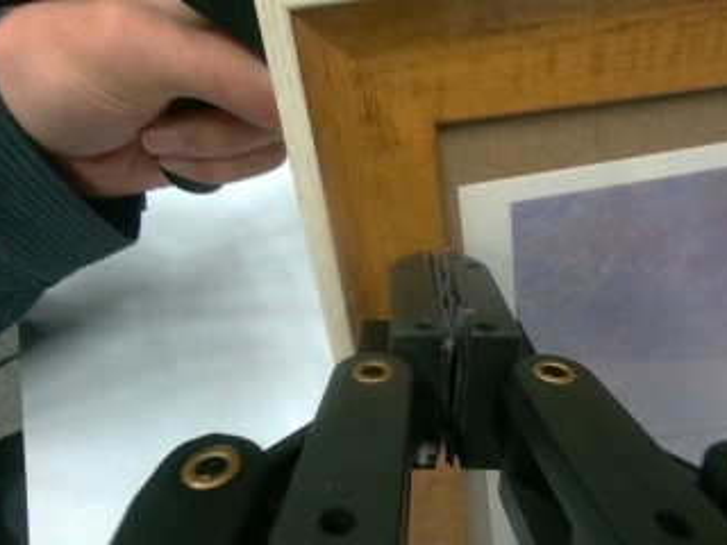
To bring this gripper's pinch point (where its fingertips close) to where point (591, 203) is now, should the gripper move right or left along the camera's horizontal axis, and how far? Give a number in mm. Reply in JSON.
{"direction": "right", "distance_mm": 32}

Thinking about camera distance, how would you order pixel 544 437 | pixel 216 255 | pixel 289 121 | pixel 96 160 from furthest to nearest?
pixel 216 255 > pixel 96 160 > pixel 289 121 > pixel 544 437

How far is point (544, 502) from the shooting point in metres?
0.069

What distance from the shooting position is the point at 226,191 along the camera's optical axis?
0.346m

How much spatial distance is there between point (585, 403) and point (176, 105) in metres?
0.142

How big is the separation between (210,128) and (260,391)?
0.450 feet

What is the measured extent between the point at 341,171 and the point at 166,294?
22.5 cm

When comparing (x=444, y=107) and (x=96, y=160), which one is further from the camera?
(x=96, y=160)

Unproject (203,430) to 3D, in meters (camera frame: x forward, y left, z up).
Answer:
(0.236, 0.075, -0.074)

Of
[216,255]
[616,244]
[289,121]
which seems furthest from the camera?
[216,255]

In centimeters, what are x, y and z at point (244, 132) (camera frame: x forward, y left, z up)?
(15.6, 3.7, 4.4)

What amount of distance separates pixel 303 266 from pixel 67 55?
17.3 centimetres

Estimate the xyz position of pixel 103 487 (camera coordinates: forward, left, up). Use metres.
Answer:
(0.226, 0.117, -0.096)

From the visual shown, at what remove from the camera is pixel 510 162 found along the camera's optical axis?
0.092 meters

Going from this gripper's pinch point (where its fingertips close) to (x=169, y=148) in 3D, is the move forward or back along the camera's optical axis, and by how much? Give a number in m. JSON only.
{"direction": "forward", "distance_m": 0.047}

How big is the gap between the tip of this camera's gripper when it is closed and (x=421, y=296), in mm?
27

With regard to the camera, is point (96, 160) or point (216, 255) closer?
point (96, 160)

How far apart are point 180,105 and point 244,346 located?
0.465 feet

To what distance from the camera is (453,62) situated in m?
0.094

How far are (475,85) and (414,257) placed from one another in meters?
0.035

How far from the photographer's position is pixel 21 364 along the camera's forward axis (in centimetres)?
27.6

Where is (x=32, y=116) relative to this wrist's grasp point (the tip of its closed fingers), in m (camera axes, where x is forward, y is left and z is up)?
(0.036, 0.111, 0.052)

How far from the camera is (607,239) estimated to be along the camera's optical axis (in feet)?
0.367

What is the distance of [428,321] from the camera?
0.079 metres

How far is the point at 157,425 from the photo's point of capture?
24.1 cm

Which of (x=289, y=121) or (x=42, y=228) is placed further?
(x=42, y=228)

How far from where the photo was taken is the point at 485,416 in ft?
0.261
